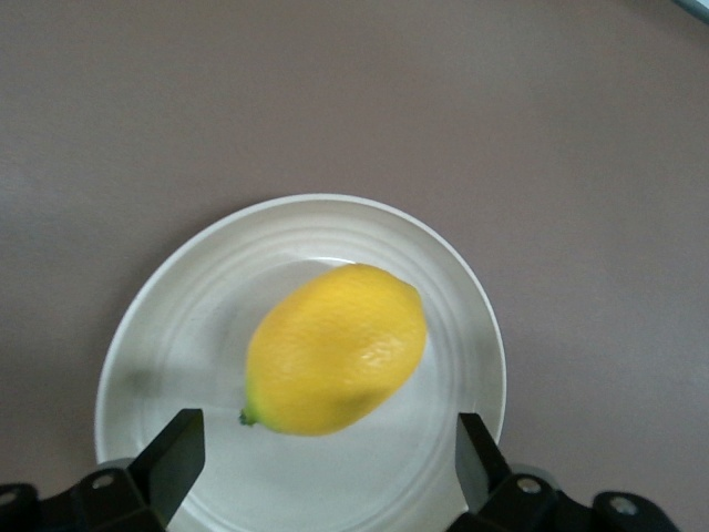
[request] Find the depth of the beige plate at <199, 299>. Answer in m. Number only.
[reply] 0.189
[request] Give me the range from the camera to the lemon at <336, 349>. Answer in m. Number only.
[reply] 0.157
[request] Give the depth of the point at <185, 487> relative to the camera. Answer in m. Number only.
[reply] 0.136
